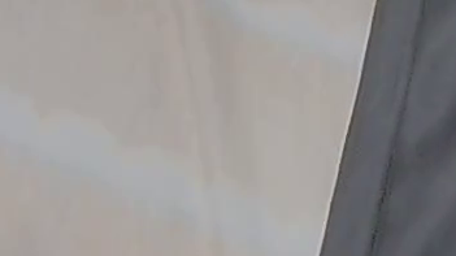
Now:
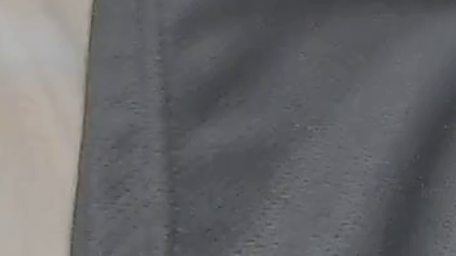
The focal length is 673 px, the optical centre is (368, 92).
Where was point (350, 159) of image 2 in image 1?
out of view
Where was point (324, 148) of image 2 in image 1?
out of view
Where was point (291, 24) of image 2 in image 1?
out of view
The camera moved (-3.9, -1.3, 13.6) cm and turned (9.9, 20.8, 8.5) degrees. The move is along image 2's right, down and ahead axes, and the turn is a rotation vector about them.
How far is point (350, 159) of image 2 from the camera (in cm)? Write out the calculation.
In image 1: out of view, so can't triangulate
Depth by eye ≈ 15.4 cm
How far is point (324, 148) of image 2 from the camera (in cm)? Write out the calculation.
In image 1: out of view, so can't triangulate
Depth by eye ≈ 15.3 cm
